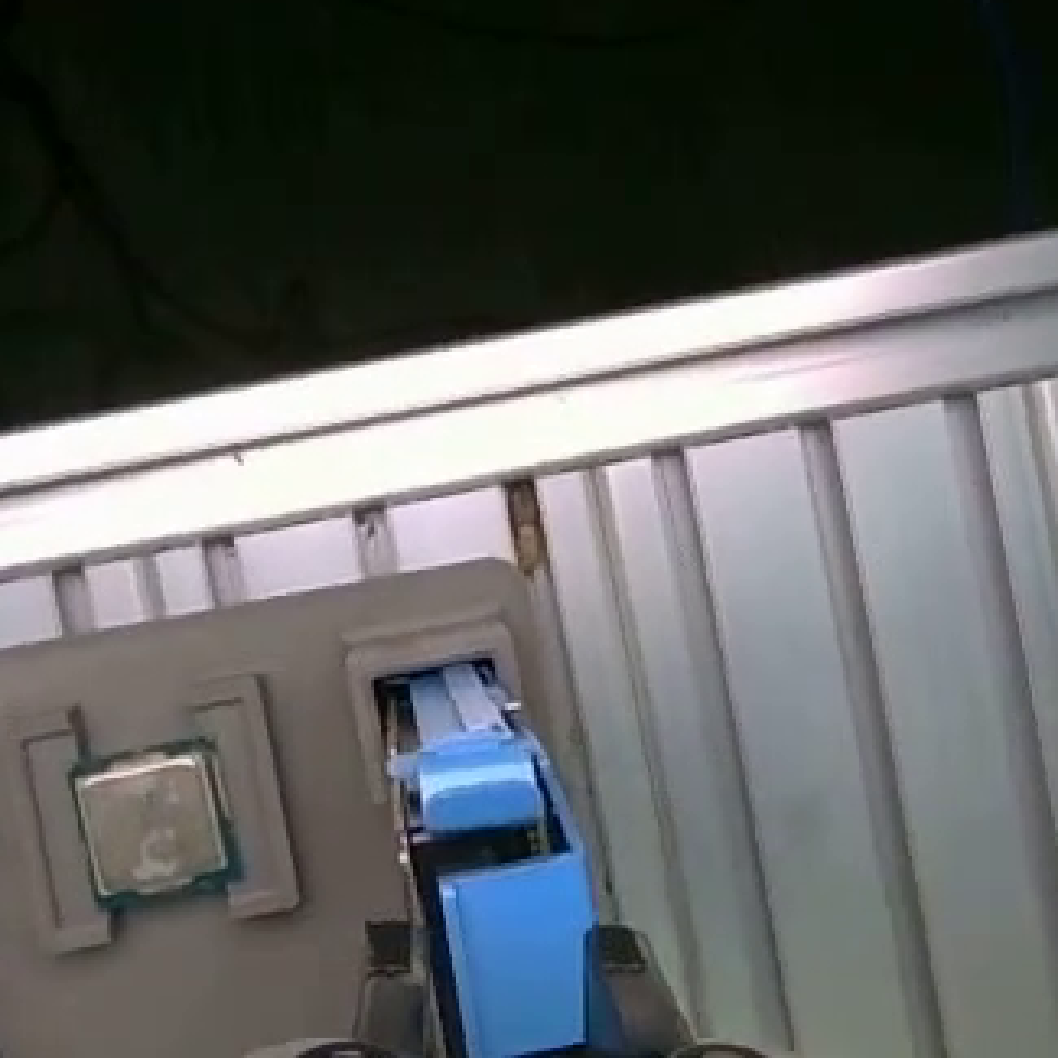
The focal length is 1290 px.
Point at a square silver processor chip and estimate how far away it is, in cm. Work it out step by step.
Position in the image: (151, 805)
Edges: (140, 757), (168, 895)
Apparent size = sqrt((168 - 140)**2 + (895 - 757)**2) = 141 px
Actual size ~ 3.5 cm
Distance from the camera = focal length * actual size / apparent size = 1290 * 3.5 / 141 = 32.0 cm
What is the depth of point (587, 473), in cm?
33.9
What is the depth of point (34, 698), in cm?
32.6
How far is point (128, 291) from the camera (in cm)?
115.9
